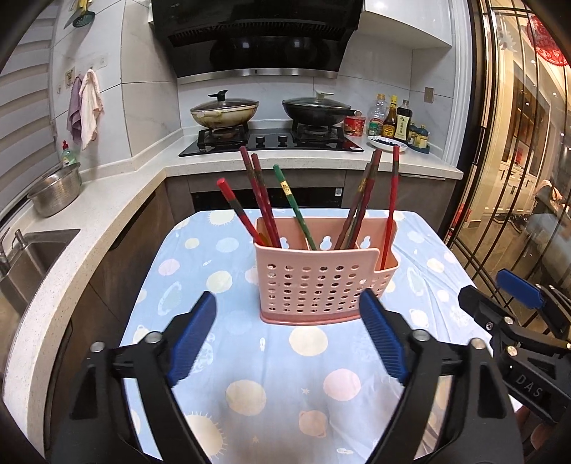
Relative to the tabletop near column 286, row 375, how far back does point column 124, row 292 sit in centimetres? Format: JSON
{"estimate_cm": 20.7}

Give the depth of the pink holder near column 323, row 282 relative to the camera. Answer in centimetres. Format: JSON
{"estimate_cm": 24.8}

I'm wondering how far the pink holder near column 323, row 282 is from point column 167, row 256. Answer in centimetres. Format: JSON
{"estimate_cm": 32.5}

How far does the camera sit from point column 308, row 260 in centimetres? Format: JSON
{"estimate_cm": 22.7}

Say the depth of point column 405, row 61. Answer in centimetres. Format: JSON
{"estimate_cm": 92.5}

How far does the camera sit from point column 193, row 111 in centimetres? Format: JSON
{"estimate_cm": 78.2}

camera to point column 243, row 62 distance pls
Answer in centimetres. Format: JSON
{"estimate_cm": 87.0}

